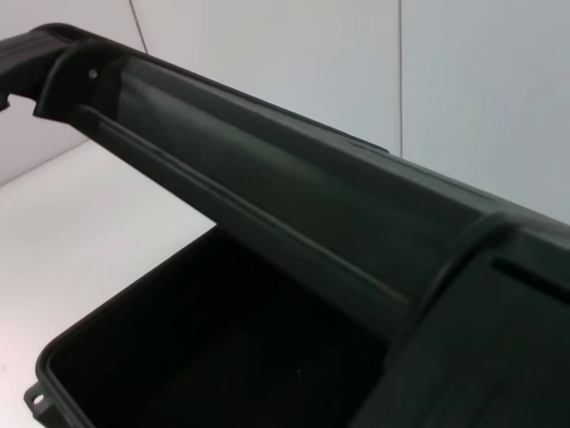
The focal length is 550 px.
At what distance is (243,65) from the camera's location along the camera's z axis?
1.986 feet

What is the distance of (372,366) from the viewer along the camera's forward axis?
364 millimetres

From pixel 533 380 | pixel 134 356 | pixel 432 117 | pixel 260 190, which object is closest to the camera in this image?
pixel 533 380

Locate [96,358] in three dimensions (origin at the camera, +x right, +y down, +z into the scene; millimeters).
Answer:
(-102, 88, 328)

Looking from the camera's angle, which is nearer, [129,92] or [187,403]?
[129,92]

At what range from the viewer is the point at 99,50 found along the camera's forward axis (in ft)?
0.570

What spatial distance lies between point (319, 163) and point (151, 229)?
431 mm

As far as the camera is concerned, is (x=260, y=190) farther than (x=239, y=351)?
No

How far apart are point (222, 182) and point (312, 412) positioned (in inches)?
10.12

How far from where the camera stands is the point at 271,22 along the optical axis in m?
0.539

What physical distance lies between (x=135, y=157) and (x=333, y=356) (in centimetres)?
26.4

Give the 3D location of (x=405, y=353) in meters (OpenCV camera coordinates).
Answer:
(0.019, 0.020, 0.079)

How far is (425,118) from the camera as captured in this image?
46.0 cm

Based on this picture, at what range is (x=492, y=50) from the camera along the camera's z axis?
38.8 centimetres

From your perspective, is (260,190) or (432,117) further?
(432,117)

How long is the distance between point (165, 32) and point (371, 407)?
2.223ft

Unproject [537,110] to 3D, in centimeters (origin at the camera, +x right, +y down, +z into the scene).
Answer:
(18.5, -6.9, 38.7)

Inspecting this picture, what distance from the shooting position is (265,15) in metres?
0.540

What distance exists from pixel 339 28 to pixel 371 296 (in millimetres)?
417

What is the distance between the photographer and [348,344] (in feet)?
1.244

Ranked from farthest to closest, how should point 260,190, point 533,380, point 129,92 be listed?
point 129,92
point 260,190
point 533,380

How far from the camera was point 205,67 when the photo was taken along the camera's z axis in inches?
26.15

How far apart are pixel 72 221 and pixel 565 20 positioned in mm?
455
